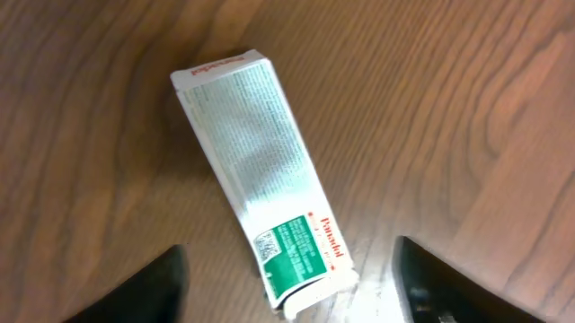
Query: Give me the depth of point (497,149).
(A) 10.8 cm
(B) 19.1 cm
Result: B
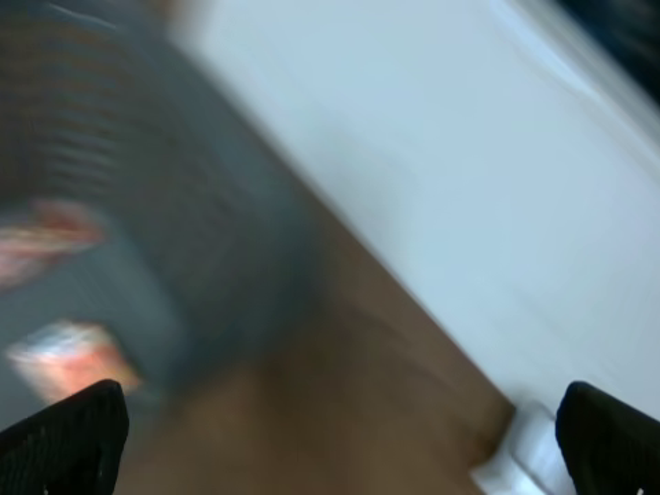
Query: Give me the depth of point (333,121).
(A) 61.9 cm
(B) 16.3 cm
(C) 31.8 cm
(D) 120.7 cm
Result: A
